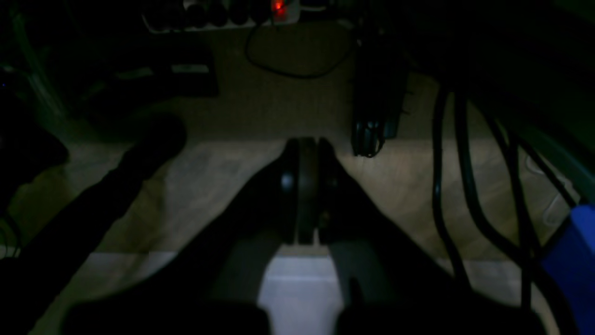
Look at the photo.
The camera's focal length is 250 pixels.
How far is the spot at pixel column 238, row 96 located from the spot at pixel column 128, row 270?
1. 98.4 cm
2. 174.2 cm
1. 98.4 cm

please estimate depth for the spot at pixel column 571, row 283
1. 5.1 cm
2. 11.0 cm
2. 11.0 cm

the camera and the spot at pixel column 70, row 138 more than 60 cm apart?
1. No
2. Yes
2. Yes

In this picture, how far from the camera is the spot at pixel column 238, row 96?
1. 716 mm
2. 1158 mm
1. 716 mm

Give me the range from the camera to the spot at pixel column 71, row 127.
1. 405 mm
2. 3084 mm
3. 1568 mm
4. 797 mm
4. 797 mm

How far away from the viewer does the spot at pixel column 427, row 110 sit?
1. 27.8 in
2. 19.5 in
1. 27.8 in

